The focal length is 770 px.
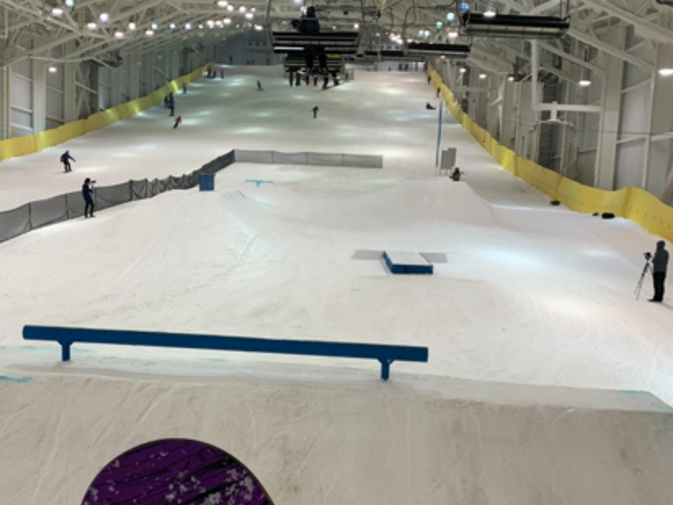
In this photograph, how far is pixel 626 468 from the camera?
5.48 metres

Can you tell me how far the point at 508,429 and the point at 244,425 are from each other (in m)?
1.97

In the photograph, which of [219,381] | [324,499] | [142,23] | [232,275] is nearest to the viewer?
[324,499]

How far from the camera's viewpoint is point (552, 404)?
5.96 metres

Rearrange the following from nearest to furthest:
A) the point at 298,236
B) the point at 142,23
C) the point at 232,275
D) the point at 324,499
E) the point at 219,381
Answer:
the point at 324,499 < the point at 219,381 < the point at 232,275 < the point at 298,236 < the point at 142,23

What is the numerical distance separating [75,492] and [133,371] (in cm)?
142

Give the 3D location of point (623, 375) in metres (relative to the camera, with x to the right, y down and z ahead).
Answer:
(3.77, 1.64, 10.38)

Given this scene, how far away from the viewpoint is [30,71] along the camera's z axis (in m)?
42.6

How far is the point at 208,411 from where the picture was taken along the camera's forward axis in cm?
587

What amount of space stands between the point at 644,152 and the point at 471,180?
756 cm

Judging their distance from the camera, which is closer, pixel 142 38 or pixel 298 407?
pixel 298 407

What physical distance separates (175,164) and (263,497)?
100 ft

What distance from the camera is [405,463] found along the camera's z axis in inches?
212

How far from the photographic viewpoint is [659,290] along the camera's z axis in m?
14.6

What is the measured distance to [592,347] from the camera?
1162 cm

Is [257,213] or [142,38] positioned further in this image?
[142,38]

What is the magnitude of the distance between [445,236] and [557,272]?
14.5 ft

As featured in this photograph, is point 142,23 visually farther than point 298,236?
Yes

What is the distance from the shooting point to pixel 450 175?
33.7 meters

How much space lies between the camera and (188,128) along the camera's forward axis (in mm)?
45927

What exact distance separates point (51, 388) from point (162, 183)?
21.3 m

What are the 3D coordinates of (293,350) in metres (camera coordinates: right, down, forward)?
(-0.40, 0.89, 6.93)

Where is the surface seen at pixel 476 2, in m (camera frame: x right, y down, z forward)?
(4.84, -8.71, 28.29)
